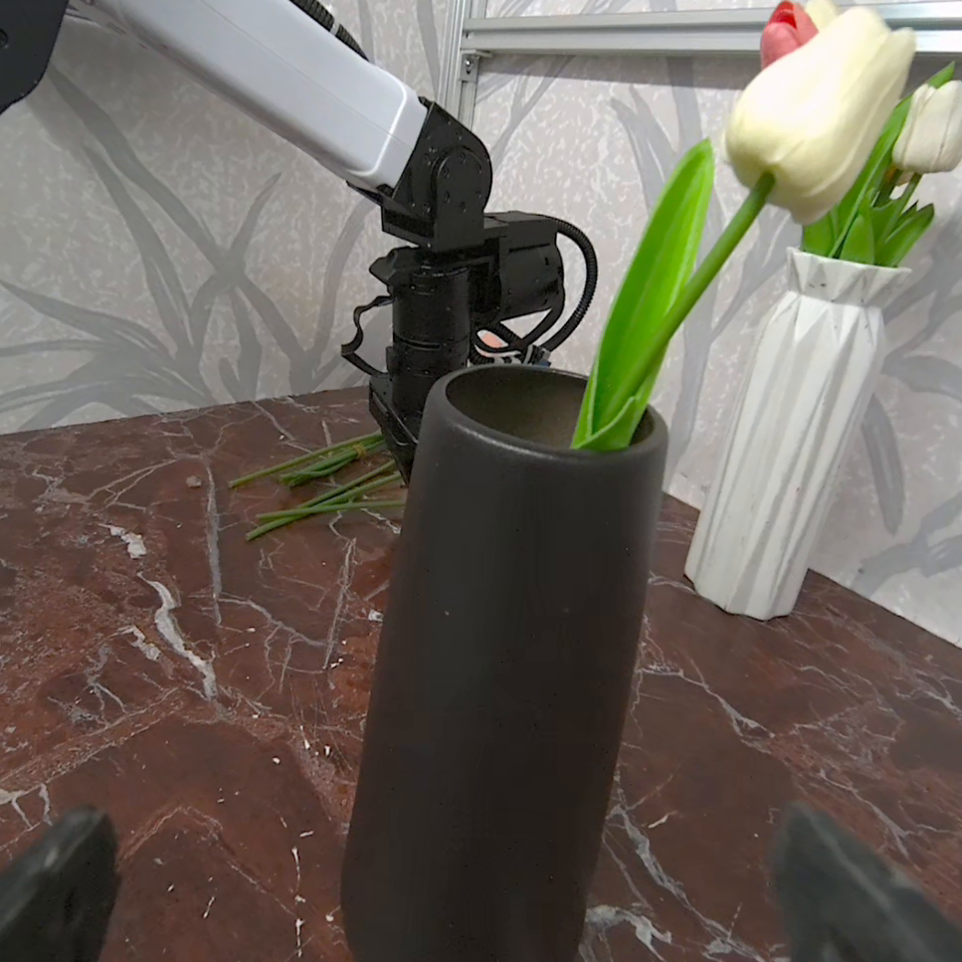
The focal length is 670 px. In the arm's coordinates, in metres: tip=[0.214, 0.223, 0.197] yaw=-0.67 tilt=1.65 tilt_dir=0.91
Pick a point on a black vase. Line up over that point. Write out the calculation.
Black vase: at (499, 678)
Where the gripper would land: below the image
Error right in the image ≈ 0.024 m
Error up in the image ≈ 0.084 m
Image right, in the arm's axes = (cos(yaw), sin(yaw)) = (cos(-0.67), sin(-0.67)) = (0.784, -0.621)
Image up, in the arm's axes = (-sin(yaw), cos(yaw)) = (0.621, 0.784)
Move = error right × image right + error up × image up = 0.024 × (0.784, -0.621) + 0.084 × (0.621, 0.784) = (0.071, 0.051) m
New position = tip + move = (0.214, 0.223) + (0.071, 0.051) = (0.285, 0.274) m
Length of the move = √(0.071² + 0.051²) = 0.087 m
Lined up before the move (within 0.02 m)? 0.087 ≥ 0.02, so no
